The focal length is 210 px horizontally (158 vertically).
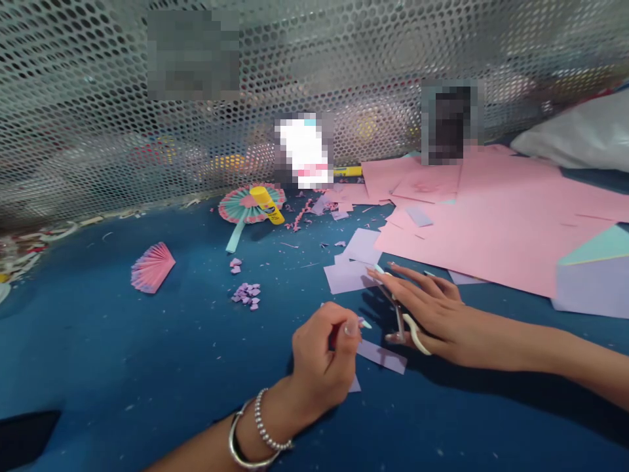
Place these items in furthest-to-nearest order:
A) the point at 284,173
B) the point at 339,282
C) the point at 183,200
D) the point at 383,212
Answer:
the point at 183,200, the point at 284,173, the point at 383,212, the point at 339,282

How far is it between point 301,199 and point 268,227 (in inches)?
4.04

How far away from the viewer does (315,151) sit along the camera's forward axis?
16.36 inches

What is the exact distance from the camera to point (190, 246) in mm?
385

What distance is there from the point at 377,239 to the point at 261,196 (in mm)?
199

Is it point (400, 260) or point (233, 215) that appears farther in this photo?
point (233, 215)

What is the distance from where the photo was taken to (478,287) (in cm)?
25.8

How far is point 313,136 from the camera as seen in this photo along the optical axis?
414 mm

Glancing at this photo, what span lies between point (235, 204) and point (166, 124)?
1.076 metres

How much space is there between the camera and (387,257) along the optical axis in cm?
30.4

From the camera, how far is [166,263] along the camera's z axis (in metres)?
0.359

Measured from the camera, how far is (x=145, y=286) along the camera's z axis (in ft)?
1.080

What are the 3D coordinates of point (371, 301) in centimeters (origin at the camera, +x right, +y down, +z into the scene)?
(7.4, 11.2, 26.6)

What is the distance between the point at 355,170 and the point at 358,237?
0.205 meters

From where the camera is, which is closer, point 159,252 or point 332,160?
point 159,252

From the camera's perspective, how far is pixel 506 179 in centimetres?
35.7

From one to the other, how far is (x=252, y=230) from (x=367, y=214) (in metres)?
0.215

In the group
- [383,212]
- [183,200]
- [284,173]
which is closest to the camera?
[383,212]

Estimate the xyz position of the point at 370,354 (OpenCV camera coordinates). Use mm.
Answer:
(62, 173, 226)

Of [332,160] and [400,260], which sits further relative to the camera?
[332,160]

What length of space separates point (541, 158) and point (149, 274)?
29.51 inches

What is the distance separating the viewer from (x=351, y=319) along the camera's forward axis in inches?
6.61

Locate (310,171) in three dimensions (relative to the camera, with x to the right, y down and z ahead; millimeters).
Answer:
(-9, -174, 415)
